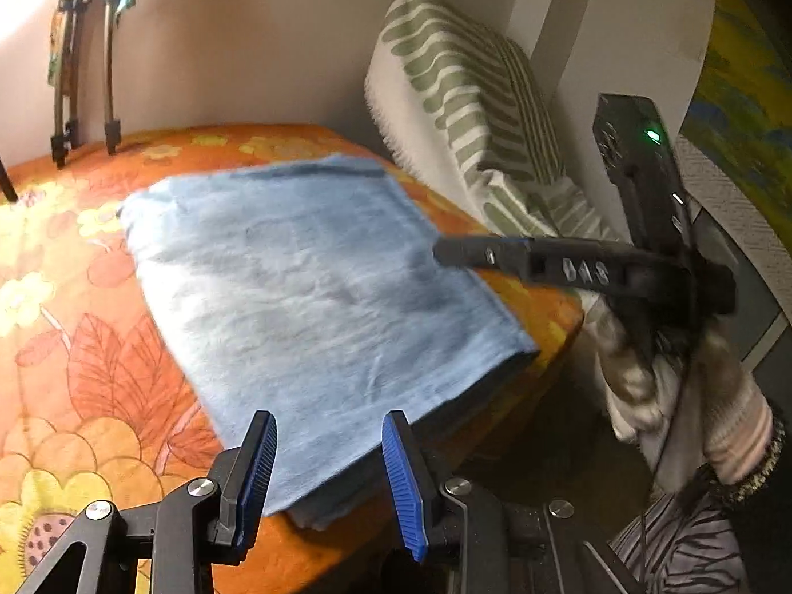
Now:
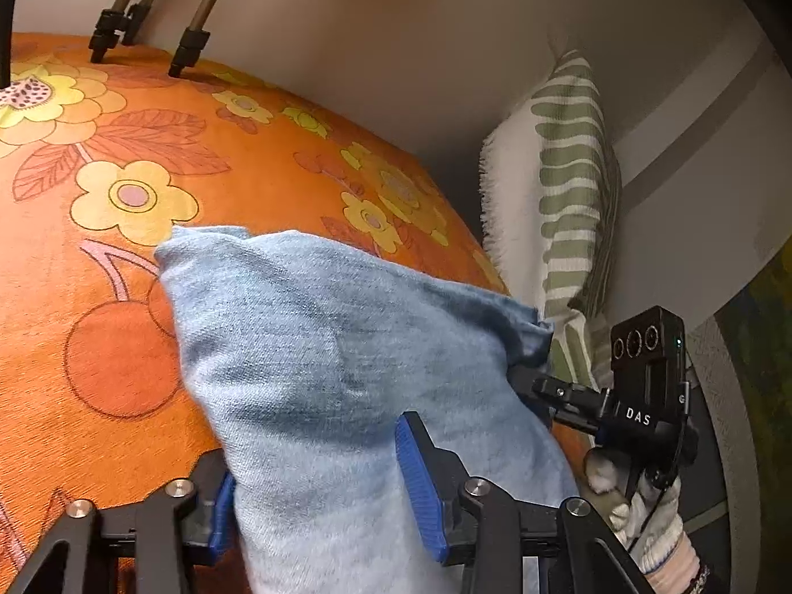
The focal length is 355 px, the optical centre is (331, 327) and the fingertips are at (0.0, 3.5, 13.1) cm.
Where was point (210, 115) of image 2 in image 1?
[139, 166]
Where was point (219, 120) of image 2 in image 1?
[145, 166]
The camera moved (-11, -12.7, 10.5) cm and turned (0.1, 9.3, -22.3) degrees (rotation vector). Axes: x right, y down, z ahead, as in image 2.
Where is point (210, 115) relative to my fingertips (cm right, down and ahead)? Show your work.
Same point in image 1: (139, 166)
Lens distortion: too large to triangulate
Depth ≈ 23.1 cm
Right of the camera ≈ -9.5 cm
Down from the camera ≈ -16.6 cm
From the fingertips = (right, down, depth) − fingertips = (-9.5, -16.6, 23.1) − (0.0, 3.5, 13.1) = (-9.5, -20.1, 10.0) cm
Between the fingers? no
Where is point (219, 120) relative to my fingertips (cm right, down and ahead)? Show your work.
Same point in image 1: (145, 166)
Lens distortion: too large to triangulate
Depth ≈ 23.4 cm
Right of the camera ≈ -8.8 cm
Down from the camera ≈ -16.2 cm
From the fingertips = (right, down, depth) − fingertips = (-8.8, -16.2, 23.4) − (0.0, 3.5, 13.1) = (-8.8, -19.7, 10.3) cm
Between the fingers? no
